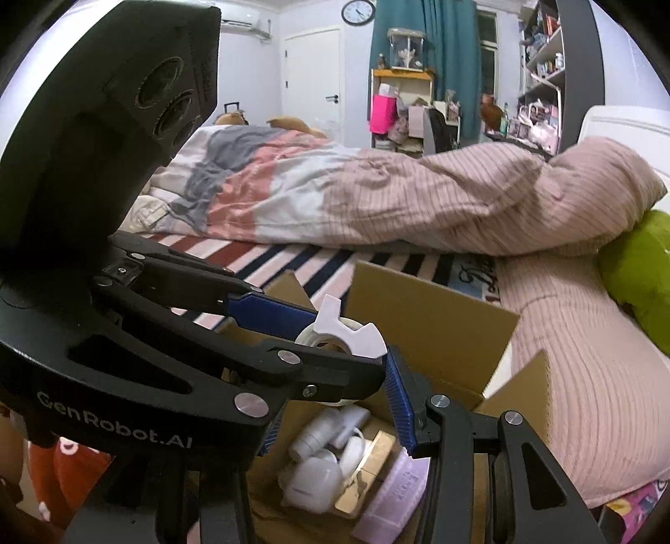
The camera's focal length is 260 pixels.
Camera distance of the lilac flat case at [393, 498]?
The camera sees the lilac flat case at [393, 498] at a depth of 157 millimeters.
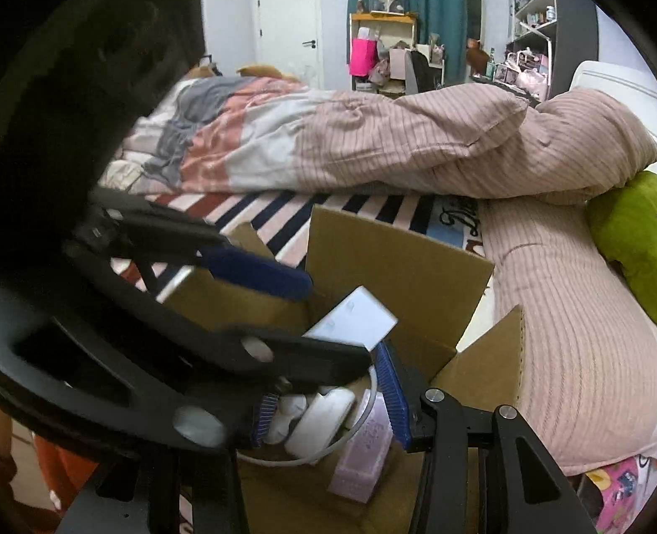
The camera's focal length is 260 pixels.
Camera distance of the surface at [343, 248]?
The camera sees the surface at [343, 248] at a depth of 180 millimeters.
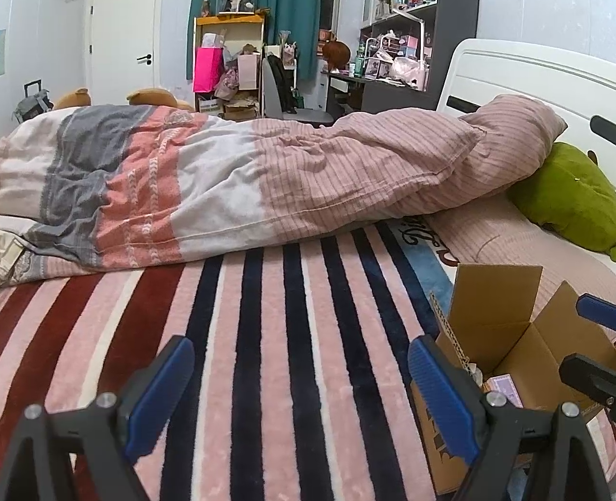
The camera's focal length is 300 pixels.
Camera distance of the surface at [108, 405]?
The camera sees the surface at [108, 405] at a depth of 61 millimeters.
